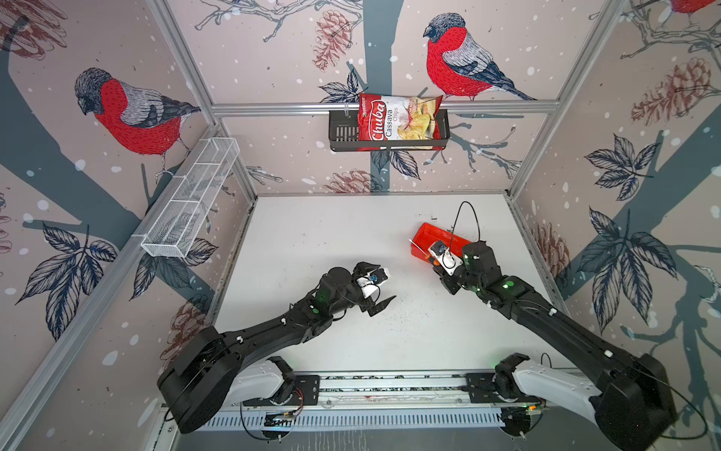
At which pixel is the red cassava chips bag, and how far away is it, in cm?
(380, 117), 89.2 cm
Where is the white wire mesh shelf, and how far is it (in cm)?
(190, 195), 79.8 cm
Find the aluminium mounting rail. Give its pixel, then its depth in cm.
(414, 389), 75.7 cm
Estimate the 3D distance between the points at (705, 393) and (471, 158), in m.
0.887
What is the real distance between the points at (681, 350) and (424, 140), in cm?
79.5
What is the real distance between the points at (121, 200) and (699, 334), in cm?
128.4
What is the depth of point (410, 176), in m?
1.221
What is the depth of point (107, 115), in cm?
60.4
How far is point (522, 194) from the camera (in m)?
1.232
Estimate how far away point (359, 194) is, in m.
1.276
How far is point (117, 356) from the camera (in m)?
0.615
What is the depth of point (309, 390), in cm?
74.7
